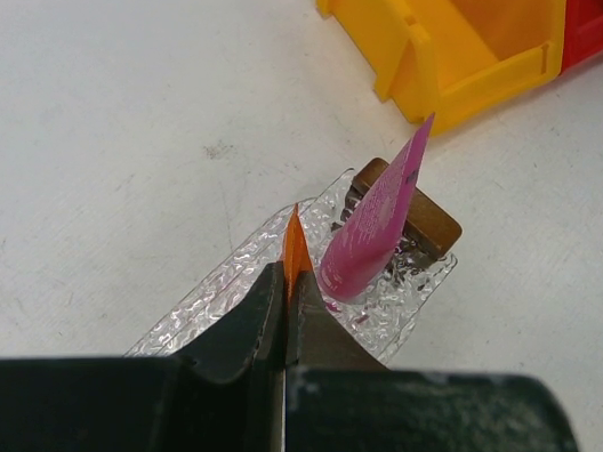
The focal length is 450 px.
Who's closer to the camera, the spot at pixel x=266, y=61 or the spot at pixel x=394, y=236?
The spot at pixel x=394, y=236
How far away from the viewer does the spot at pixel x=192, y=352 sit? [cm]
8 cm
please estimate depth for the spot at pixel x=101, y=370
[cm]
3 cm
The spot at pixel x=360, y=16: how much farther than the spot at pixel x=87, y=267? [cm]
4 cm
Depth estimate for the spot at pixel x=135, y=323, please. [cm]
27 cm
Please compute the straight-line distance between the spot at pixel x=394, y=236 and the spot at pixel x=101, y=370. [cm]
13 cm
